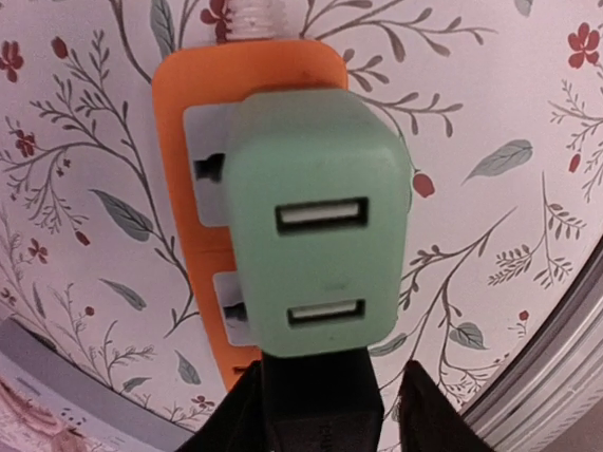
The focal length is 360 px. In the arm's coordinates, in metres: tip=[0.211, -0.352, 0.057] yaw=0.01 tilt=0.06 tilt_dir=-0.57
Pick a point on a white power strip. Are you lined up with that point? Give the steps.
White power strip: pixel (107, 417)
Spot straight below the gripper: (329, 260)
Error right in the image ~ -0.144 m
Error up in the image ~ -0.114 m
Image right, in the arm's axes = (cos(yaw), sin(yaw)) = (cos(0.01), sin(0.01)) = (1.000, 0.010)
Image up, in the arm's axes = (-sin(yaw), cos(yaw)) = (-0.010, 1.000)
Move = error right * image right + error up * image up = -0.144 * (1.000, 0.010) + (-0.114) * (-0.010, 1.000) = (-0.143, -0.115) m
Goal = tip + move = (0.211, -0.352) + (-0.143, -0.115) = (0.068, -0.467) m
Length of the move = sqrt((-0.143)**2 + (-0.115)**2) = 0.184 m
Lined up (within 0.02 m)? 0.184 >= 0.02, so no
